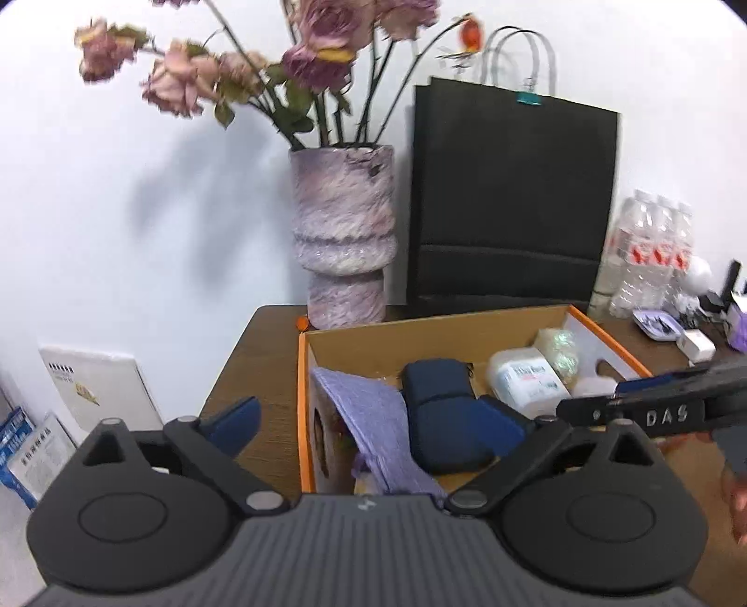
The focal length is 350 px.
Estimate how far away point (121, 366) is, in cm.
63.1
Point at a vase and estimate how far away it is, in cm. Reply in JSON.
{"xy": [343, 222], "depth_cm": 36.1}
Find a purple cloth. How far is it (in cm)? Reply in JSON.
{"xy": [372, 407], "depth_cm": 26.3}
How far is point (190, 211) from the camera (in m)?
0.481
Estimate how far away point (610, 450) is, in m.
0.067
